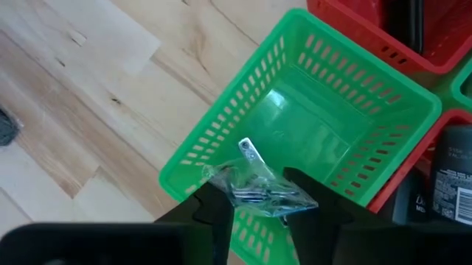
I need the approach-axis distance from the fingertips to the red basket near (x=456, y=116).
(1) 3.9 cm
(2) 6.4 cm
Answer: (1) 3.9 cm
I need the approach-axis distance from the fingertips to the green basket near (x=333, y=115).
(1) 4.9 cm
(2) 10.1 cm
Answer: (2) 10.1 cm
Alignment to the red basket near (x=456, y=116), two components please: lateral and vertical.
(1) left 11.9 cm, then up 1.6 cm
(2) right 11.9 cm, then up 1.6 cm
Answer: (2) right 11.9 cm, then up 1.6 cm
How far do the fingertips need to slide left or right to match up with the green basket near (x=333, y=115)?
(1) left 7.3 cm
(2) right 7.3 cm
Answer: (2) right 7.3 cm
